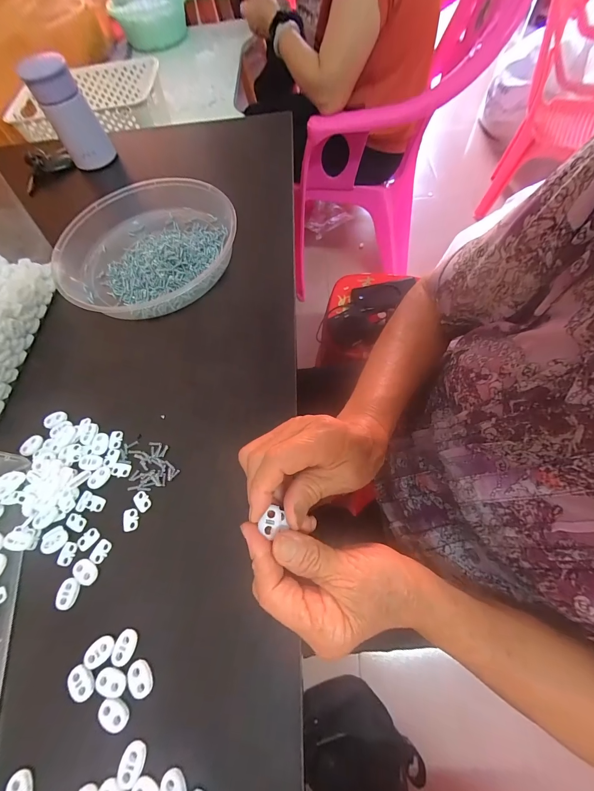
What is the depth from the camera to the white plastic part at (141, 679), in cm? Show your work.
Opposite edges: (138, 659), (142, 699)
Real size across the view ≈ 3.0 cm
Apparent size = √((142 - 138)² + (699 - 659)²) = 40 px
Focal length ≈ 310 px
Distance = focal length · real size / apparent size = 310 · 3.0 / 40 = 23.2 cm
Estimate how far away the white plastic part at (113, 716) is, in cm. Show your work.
Opposite edges: (113, 698), (113, 734)
Real size across the view ≈ 2.5 cm
Apparent size = 734 - 698 = 36 px
Distance = focal length · real size / apparent size = 310 · 2.5 / 36 = 21.5 cm
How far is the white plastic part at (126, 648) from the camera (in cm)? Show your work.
Opposite edges: (132, 629), (116, 667)
Real size across the view ≈ 3.2 cm
Apparent size = √((132 - 116)² + (667 - 629)²) = 41 px
Distance = focal length · real size / apparent size = 310 · 3.2 / 41 = 24.2 cm
